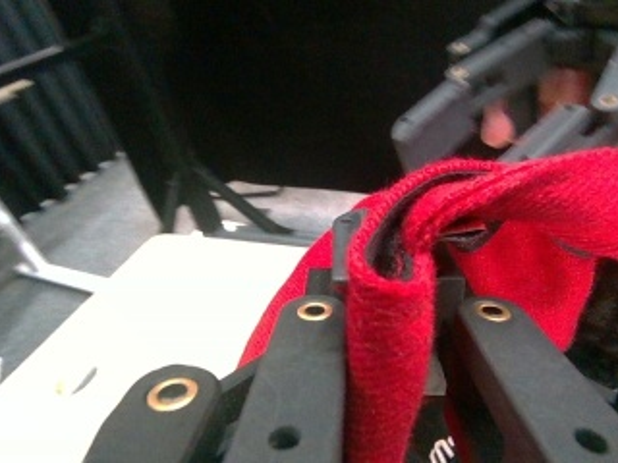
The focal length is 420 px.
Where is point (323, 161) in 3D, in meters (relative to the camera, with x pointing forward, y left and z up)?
(1.477, -0.054, 0.248)

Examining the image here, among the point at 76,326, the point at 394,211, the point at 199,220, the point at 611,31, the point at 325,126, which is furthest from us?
the point at 199,220

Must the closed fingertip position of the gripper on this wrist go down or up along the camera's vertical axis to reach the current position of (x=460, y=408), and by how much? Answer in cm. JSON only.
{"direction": "down", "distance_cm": 2.4}

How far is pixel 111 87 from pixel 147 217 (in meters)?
0.74

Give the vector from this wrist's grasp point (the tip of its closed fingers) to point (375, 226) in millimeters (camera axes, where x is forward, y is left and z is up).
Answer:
(-42, 7, 8)

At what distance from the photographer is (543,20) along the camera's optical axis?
0.18m

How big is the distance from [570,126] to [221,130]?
1.56 m

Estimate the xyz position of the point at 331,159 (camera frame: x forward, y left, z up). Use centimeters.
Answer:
(145.8, -8.0, 25.2)

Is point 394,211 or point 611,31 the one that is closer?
point 394,211

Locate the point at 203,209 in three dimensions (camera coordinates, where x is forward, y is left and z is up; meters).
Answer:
(1.680, 0.409, 0.087)

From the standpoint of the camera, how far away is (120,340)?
20.25 inches

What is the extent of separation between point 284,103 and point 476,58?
127.4 cm

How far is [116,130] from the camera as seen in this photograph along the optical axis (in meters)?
1.45

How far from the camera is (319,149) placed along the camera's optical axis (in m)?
1.45

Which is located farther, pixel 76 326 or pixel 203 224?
pixel 203 224

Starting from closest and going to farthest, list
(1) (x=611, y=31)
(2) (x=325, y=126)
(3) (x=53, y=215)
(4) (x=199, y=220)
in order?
(1) (x=611, y=31) < (2) (x=325, y=126) < (4) (x=199, y=220) < (3) (x=53, y=215)

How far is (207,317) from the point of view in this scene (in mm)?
515

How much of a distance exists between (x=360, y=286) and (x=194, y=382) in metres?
0.03

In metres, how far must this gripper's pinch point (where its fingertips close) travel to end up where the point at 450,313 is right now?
0.04

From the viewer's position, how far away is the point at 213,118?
156.8 centimetres

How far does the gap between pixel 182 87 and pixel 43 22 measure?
1144mm

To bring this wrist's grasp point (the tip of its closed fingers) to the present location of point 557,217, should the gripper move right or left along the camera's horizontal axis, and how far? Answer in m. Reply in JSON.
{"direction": "right", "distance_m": 0.026}

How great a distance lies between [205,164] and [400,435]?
167.1 centimetres

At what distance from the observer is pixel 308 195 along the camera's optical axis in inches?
74.03

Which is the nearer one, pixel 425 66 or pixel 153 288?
pixel 153 288

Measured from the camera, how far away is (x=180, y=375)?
6.4 cm

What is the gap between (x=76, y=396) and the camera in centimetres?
46.2
